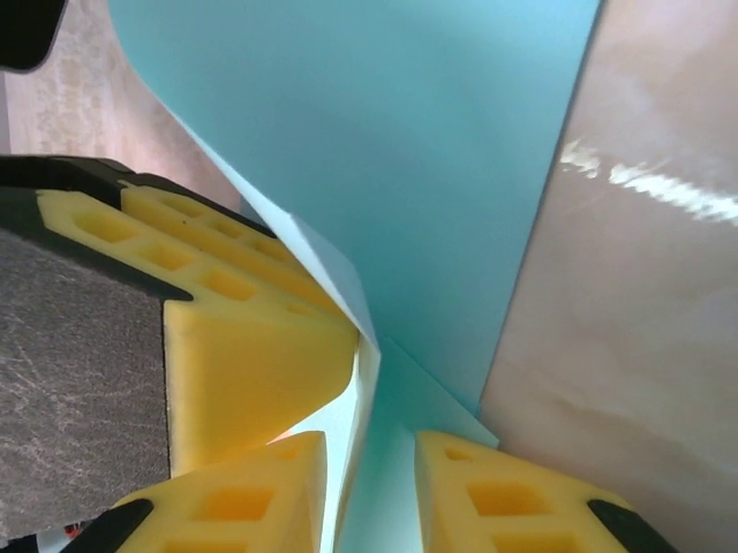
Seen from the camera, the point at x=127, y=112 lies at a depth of 21.2 cm.
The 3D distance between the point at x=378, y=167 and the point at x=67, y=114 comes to 29.7 cm.
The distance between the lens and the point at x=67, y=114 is 29.8 cm.
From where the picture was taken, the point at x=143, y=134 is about 20.0 cm away.
